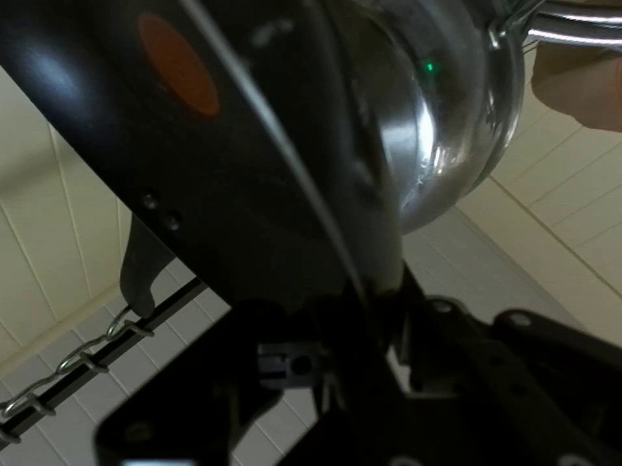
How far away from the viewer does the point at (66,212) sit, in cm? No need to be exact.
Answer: 69 cm
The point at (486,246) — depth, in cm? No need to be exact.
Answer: 154 cm
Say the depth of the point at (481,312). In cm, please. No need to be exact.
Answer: 143 cm
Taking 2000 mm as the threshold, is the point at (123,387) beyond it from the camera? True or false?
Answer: false
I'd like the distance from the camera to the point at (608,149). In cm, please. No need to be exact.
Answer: 119 cm
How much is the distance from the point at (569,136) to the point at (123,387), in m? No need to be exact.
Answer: 1.22 m
